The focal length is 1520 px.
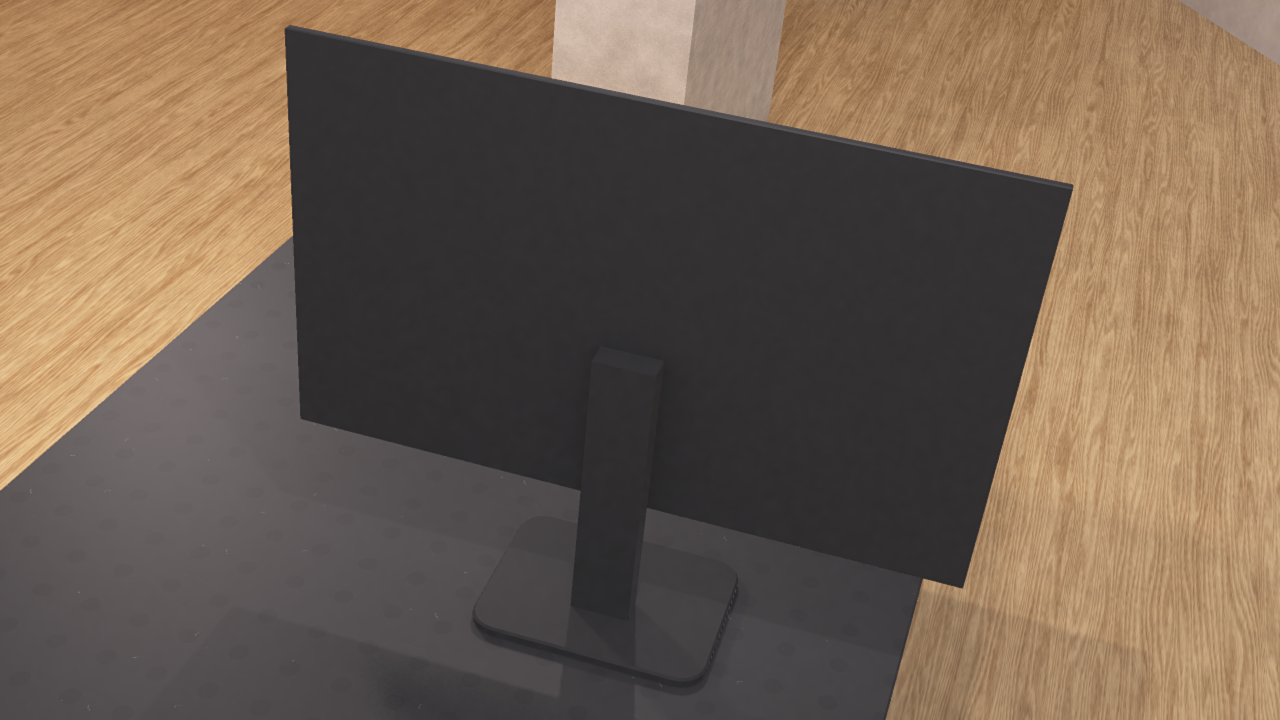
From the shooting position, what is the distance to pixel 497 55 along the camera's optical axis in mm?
4095

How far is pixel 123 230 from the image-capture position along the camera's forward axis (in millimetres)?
3150

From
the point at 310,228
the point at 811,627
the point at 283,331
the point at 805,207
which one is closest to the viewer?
the point at 805,207

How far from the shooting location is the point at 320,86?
1.22 metres

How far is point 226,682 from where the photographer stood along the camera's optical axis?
1294 millimetres

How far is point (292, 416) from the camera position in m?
1.61

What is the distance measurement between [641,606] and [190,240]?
2.02 meters

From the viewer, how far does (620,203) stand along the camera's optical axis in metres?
1.20

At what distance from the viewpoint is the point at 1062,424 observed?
2866 millimetres

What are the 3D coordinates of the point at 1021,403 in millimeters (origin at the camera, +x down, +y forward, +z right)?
(83, 2913, 730)

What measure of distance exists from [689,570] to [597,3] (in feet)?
5.68

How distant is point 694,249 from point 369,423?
0.38 metres

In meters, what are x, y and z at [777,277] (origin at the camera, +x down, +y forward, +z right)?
(-0.064, 1.189, 0.107)

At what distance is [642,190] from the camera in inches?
46.59

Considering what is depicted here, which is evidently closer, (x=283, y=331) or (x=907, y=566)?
(x=907, y=566)

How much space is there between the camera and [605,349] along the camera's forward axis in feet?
4.15

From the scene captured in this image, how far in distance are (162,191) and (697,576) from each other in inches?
87.71

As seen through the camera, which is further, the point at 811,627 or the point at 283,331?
the point at 283,331

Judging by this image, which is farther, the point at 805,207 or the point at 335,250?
the point at 335,250

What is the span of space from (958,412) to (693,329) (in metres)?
0.22

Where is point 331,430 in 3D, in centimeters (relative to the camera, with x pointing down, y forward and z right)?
(7.4, 160.1, -32.4)

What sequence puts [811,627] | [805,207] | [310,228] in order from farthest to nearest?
[811,627]
[310,228]
[805,207]

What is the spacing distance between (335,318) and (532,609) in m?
0.32
